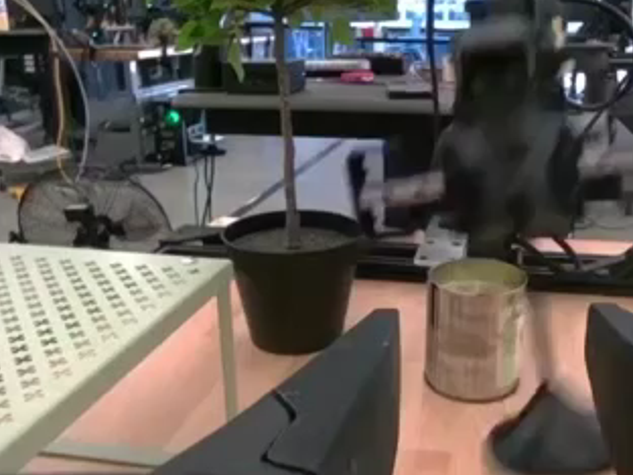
Using depth, how far is the spot at (x=13, y=47) from the spot at (x=481, y=266) (m)? Number only.
4.31
At what distance from the camera does the spot at (x=143, y=443) appear (m)? Number only.
0.47
Depth of the spot at (x=13, y=47) minus depth of the spot at (x=352, y=63) (m)? Number only.
2.81
